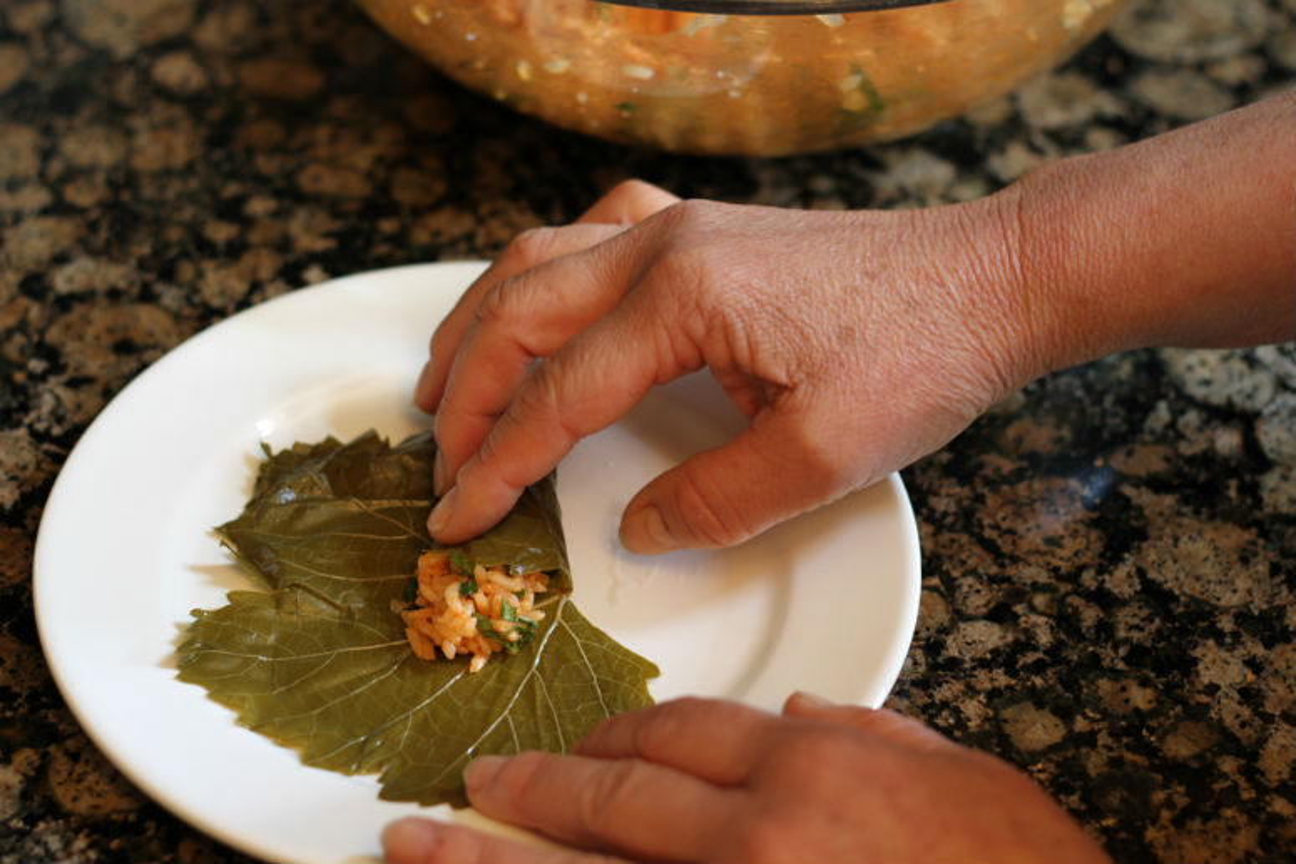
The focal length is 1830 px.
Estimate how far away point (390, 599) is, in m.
0.490
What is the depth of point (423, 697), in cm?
46.6
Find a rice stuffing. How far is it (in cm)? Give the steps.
Location: (470, 609)
Edge pixels: (400, 610), (540, 609)
Apparent span = √((540 - 400)² + (610 - 609)²) = 140 px
Physical span ≈ 3.7 cm
Distance from the camera = focal length × physical span / apparent span = 1830 × 3.7 / 140 = 48.4 cm
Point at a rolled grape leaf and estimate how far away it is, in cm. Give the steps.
Location: (362, 647)
Edge pixels: (218, 530), (646, 704)
Apparent span = √((646 - 218)² + (704 - 530)²) = 462 px
Physical span ≈ 11.9 cm
Distance from the camera = focal length × physical span / apparent span = 1830 × 11.9 / 462 = 47.1 cm
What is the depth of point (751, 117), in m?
0.553
